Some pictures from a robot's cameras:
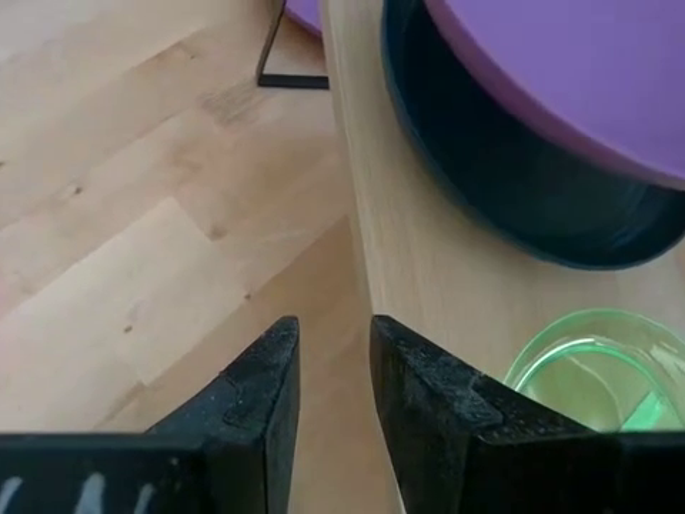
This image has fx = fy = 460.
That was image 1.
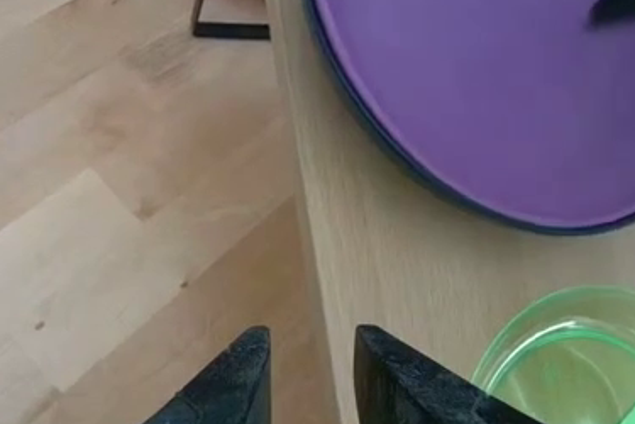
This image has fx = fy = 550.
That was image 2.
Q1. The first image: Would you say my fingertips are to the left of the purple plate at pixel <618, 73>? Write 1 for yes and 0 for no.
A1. 1

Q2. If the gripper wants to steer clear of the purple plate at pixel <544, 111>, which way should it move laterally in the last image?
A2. left

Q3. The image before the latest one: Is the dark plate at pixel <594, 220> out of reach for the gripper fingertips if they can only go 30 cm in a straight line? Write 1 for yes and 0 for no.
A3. 0

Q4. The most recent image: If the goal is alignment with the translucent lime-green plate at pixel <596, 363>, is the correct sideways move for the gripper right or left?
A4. right

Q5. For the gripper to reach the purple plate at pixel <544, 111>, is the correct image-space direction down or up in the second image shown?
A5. up

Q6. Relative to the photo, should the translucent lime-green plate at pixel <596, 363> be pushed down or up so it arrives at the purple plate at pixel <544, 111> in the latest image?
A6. up

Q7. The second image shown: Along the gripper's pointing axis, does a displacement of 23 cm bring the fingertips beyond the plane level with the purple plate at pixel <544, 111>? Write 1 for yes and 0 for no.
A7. 1

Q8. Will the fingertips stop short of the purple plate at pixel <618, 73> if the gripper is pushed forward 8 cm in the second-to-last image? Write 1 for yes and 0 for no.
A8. 1

